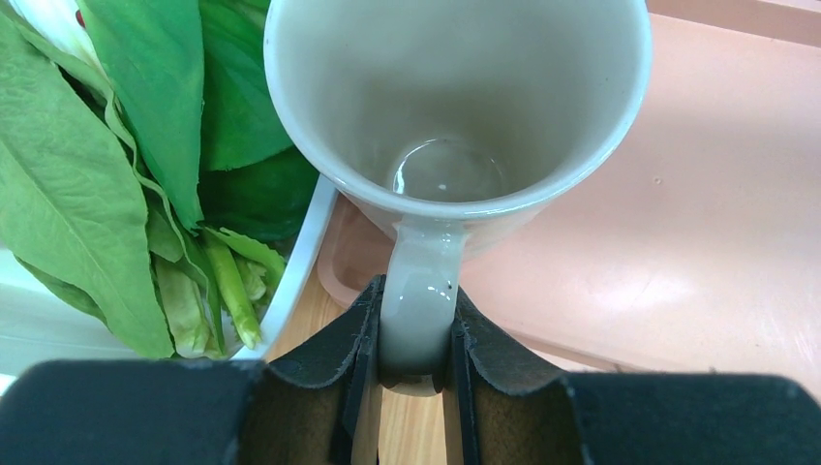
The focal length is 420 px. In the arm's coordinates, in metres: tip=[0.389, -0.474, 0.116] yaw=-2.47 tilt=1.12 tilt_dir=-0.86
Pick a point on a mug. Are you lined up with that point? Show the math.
Mug: at (457, 104)
Going straight down, the gripper lands at: (414, 285)
Gap right in the image ≈ 0.017 m
Gap up in the image ≈ 0.090 m
Image right, in the arm's axes = (cos(yaw), sin(yaw)) = (cos(-2.47), sin(-2.47)) = (-0.783, -0.622)
Image up, in the arm's axes = (-sin(yaw), cos(yaw)) = (0.622, -0.783)
Move = gap right × image right + gap up × image up = 0.017 × (-0.783, -0.622) + 0.090 × (0.622, -0.783) = (0.043, -0.081) m
Goal = tip + move = (0.389, -0.474) + (0.043, -0.081) = (0.432, -0.555) m
Distance to move = √(0.043² + (-0.081)²) = 0.092 m
Lined up (within 0.02 m)? 0.092 ≥ 0.02, so no
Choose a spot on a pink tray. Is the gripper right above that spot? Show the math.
Pink tray: at (656, 276)
Going straight down, the gripper lands at: (414, 285)
Gap right in the image ≈ 0.126 m
Gap up in the image ≈ 0.015 m
Image right, in the arm's axes = (cos(yaw), sin(yaw)) = (cos(-2.47), sin(-2.47)) = (-0.783, -0.622)
Image up, in the arm's axes = (-sin(yaw), cos(yaw)) = (0.622, -0.783)
Move = gap right × image right + gap up × image up = 0.126 × (-0.783, -0.622) + 0.015 × (0.622, -0.783) = (-0.089, -0.090) m
Goal = tip + move = (0.389, -0.474) + (-0.089, -0.090) = (0.300, -0.564) m
Distance to move = √((-0.089)² + (-0.090)²) = 0.127 m
Lined up (within 0.02 m)? 0.127 ≥ 0.02, so no
